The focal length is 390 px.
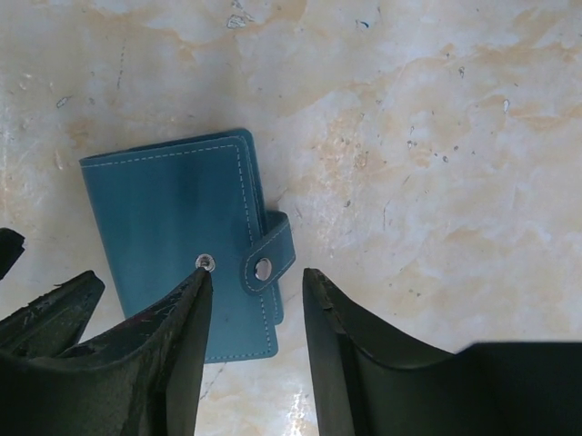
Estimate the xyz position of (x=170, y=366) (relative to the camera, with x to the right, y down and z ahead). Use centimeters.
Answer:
(-2.4, 2.9, 7.6)

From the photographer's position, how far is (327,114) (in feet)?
0.62

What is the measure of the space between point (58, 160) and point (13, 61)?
0.148 feet

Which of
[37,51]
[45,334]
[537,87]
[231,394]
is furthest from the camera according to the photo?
[231,394]

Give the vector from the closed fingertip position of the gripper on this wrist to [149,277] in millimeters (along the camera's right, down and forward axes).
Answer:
(-53, 6, 29)

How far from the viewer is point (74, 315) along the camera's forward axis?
0.429ft

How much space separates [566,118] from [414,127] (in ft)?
0.27

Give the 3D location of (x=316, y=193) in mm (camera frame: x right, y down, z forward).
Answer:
(12, -13, 200)

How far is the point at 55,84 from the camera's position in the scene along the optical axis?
0.551 ft

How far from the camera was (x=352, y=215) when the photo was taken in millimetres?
206

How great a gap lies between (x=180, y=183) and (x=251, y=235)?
38mm

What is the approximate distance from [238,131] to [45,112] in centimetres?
8.7

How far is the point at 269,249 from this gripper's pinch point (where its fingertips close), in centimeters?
2.7

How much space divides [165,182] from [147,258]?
0.122 ft

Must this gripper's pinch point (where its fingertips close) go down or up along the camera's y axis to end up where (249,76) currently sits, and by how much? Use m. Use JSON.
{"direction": "up", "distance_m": 0.086}

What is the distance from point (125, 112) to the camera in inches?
6.91

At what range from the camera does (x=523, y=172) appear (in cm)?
21.4

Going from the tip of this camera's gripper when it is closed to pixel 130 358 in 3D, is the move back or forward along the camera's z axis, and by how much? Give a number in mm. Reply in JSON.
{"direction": "back", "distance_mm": 83}

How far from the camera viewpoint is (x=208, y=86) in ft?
0.58

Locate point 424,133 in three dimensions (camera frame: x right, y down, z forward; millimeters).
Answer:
(66, -42, 200)

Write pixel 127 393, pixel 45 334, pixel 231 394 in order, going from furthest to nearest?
pixel 231 394, pixel 45 334, pixel 127 393

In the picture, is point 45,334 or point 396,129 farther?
point 396,129

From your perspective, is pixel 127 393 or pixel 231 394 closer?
pixel 127 393

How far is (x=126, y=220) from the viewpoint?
0.17 meters

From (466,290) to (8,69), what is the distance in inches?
10.05

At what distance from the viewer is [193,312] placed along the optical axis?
101 millimetres

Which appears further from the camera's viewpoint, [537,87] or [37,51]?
[537,87]
